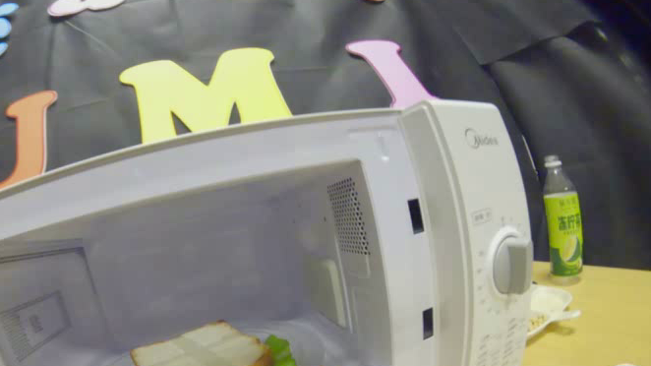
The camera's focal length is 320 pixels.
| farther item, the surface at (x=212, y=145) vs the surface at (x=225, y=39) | the surface at (x=225, y=39) |
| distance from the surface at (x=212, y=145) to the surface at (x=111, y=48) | 66.8 cm |
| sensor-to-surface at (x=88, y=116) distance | 47.7 cm |
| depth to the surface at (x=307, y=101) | 67.3 cm |
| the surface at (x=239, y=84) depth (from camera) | 63.4 cm |
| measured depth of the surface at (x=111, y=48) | 54.4 cm |
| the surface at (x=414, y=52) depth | 85.6 cm |
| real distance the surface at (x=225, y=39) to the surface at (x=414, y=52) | 53.2 cm |
